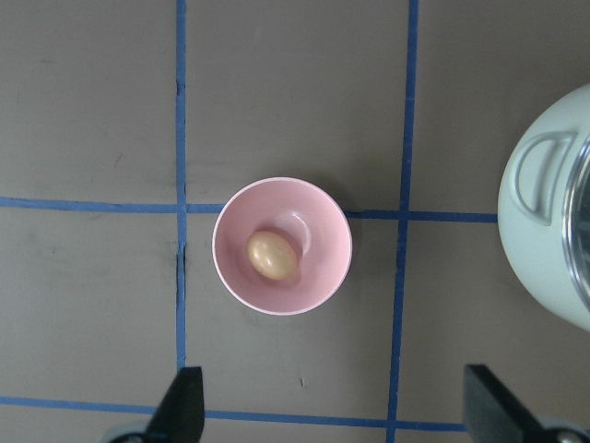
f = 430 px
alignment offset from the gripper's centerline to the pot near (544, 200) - Right: 176 mm, then up: 57 mm
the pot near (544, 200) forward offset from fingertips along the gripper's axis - 172 mm
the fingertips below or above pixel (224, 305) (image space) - Below
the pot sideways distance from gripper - Right: 176 mm
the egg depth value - 431 mm
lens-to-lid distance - 322 mm
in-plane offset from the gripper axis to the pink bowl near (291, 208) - Left: 19 mm, then up: 42 mm
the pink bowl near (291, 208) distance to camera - 451 mm
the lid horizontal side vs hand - Right
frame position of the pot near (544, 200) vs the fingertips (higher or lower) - Higher
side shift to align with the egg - Left: 39 mm
